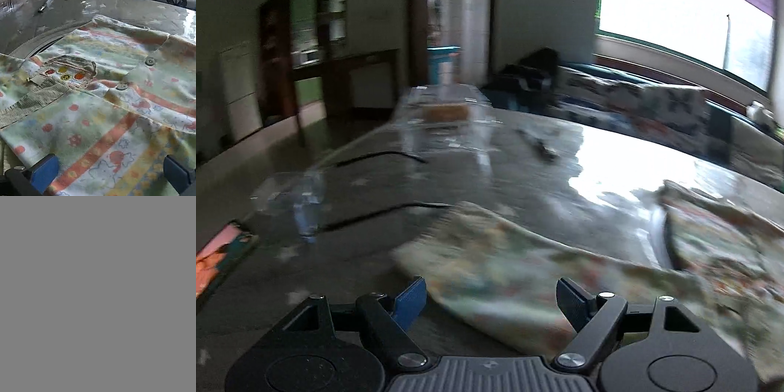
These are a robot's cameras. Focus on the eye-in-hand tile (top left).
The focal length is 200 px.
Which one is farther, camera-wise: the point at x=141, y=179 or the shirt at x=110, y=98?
shirt at x=110, y=98
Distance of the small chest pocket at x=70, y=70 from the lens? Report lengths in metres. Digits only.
0.273
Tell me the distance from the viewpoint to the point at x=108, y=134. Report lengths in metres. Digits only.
0.177
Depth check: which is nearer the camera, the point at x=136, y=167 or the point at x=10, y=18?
point at x=136, y=167
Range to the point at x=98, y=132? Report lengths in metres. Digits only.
0.178
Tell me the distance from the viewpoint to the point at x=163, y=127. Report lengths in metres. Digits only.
0.179
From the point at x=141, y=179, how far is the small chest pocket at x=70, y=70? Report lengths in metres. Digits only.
0.177
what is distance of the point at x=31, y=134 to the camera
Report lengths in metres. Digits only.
0.171
